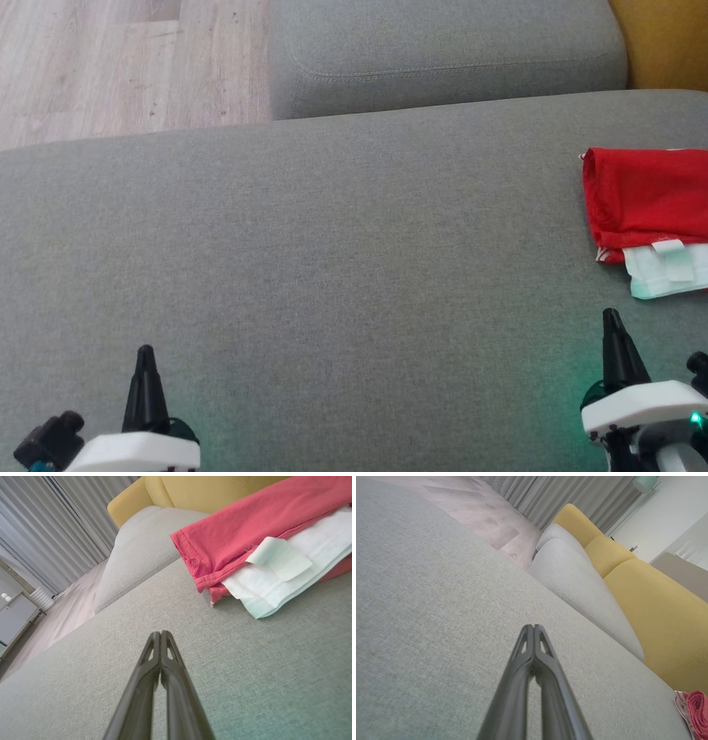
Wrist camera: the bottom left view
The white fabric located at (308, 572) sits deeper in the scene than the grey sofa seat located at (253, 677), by 2.5 cm.
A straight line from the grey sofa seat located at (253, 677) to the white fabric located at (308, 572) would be 10.3 cm long.
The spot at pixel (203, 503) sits 78.4 cm from the camera.
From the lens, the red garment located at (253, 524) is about 21.8 cm away.
